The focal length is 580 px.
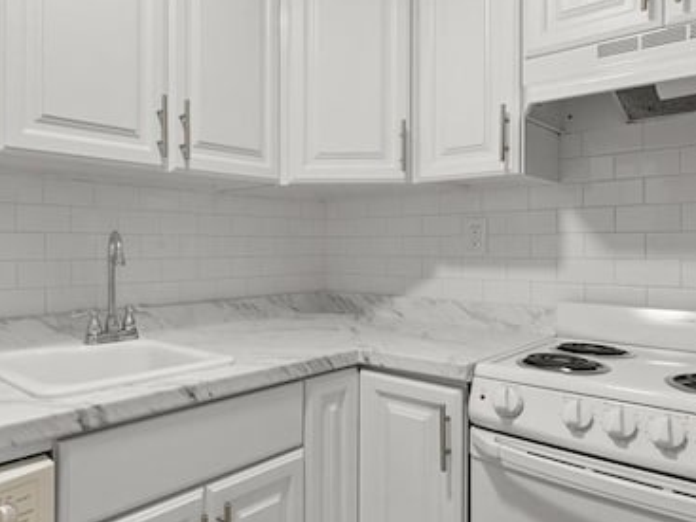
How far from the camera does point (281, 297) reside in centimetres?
233

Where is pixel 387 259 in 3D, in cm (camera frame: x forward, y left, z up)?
(236, -14, 1)

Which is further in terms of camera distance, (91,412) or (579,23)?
(579,23)

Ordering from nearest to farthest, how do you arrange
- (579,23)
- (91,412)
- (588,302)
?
(91,412)
(579,23)
(588,302)

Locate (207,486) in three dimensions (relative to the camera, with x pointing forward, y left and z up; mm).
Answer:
(1250, 312, -495)

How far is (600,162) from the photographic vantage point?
76.9 inches

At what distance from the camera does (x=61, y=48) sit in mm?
1272

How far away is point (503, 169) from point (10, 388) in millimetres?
1415

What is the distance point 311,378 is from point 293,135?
0.81 m

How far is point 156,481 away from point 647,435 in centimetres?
98

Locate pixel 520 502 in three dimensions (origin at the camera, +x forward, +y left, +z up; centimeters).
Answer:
(144, -39, -56)

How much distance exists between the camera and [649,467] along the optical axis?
50.1 inches

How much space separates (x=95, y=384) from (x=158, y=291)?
0.82 m

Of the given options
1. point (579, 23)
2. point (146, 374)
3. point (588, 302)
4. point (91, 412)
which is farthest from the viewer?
point (588, 302)

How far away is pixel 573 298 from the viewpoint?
2.01 m

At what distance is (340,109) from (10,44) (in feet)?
3.37

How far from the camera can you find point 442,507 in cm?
155

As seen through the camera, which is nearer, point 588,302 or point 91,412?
point 91,412

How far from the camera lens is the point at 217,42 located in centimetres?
166

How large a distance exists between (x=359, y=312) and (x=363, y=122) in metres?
0.84

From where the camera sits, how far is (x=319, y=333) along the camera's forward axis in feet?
6.36

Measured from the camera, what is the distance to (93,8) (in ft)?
4.37

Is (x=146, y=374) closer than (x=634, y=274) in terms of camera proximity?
Yes
